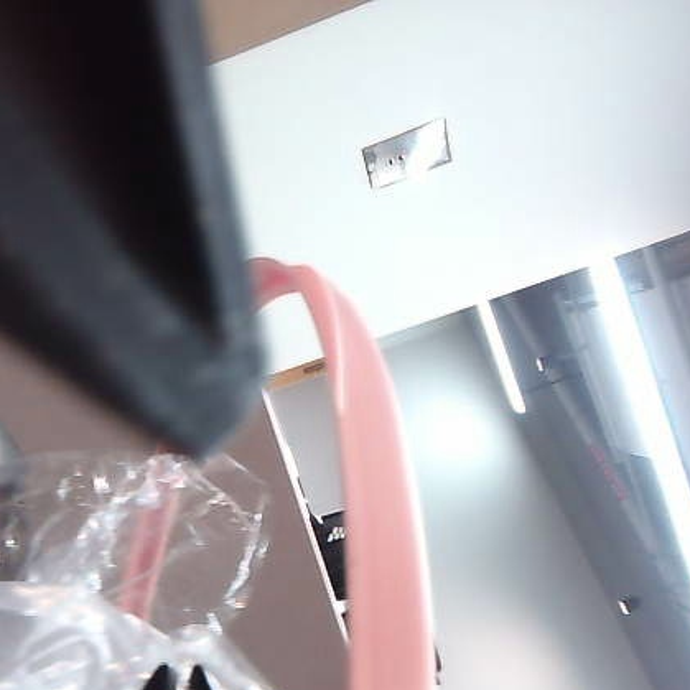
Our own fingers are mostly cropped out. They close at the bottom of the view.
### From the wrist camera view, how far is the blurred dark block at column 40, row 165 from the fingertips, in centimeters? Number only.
7.4

